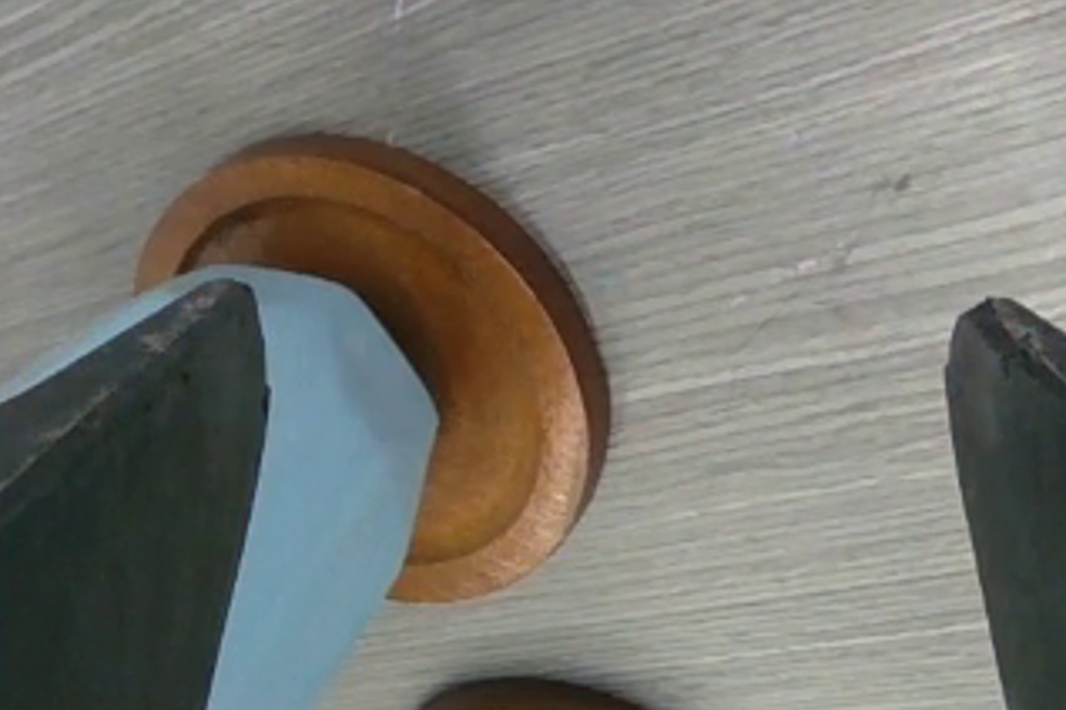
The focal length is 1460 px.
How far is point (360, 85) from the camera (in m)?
0.291
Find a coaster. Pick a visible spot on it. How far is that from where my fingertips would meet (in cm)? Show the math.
Where the fingertips would meet: pixel (603, 325), depth ≈ 14.9 cm
Coaster: pixel (320, 205), depth ≈ 29.4 cm
Forward = object depth − fingertip depth = 29.4 − 14.9 = 14.5 cm
Right of the fingertips ≈ -6.0 cm
Down from the fingertips ≈ -0.6 cm
Total distance = √(forward² + right² + down²) = √(14.5² + (-6.0)² + (-0.6)²) = 15.7 cm
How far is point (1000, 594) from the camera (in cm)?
12.9
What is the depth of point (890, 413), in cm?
27.8
